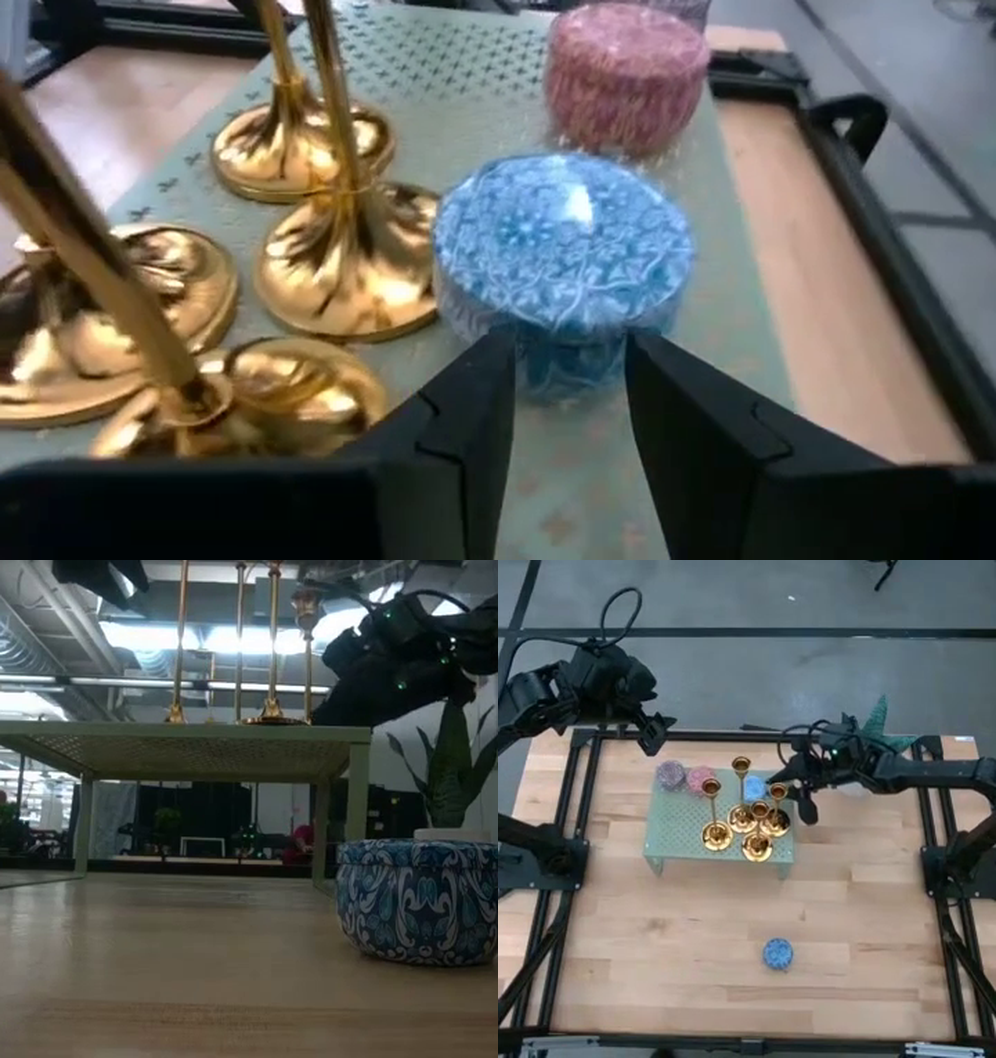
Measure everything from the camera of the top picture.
The TCP reaches the light blue candle seen at (562, 271) after a tool-frame translation of 0.1in to the left, 0.4in up and 0.6in forward.
